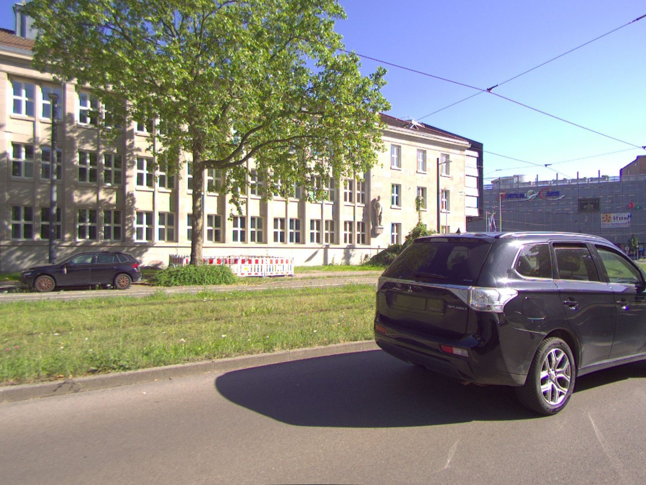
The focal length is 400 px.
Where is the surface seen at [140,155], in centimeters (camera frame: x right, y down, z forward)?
(-1216, -557, 2640)

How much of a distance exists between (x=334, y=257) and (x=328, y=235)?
2.33 meters

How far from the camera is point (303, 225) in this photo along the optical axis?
32263 millimetres

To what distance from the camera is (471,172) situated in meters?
77.0

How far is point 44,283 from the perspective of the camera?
14.8m

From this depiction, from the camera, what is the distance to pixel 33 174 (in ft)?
76.3

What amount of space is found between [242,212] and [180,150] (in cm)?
611

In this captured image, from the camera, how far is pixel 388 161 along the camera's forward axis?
36945 millimetres

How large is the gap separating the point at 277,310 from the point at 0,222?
22.4 m

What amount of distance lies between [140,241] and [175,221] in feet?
8.73

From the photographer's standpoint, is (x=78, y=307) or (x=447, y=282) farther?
(x=78, y=307)

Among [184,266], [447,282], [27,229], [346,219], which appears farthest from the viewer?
[346,219]

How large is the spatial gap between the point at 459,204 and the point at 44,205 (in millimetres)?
35919

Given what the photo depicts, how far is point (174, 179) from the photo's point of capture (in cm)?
2737

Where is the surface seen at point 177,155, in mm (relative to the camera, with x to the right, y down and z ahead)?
(-9176, -5236, 24927)

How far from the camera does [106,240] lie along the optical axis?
24.9 m

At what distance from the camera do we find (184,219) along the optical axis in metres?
27.7

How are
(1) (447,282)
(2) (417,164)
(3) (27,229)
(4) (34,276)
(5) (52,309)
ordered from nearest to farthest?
(1) (447,282) < (5) (52,309) < (4) (34,276) < (3) (27,229) < (2) (417,164)

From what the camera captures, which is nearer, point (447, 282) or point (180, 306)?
point (447, 282)

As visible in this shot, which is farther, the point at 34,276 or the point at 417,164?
the point at 417,164

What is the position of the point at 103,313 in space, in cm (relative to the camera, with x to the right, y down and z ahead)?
(-411, 127, 737)

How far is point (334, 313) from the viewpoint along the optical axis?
7.82 metres

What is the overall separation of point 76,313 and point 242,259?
45.0 feet
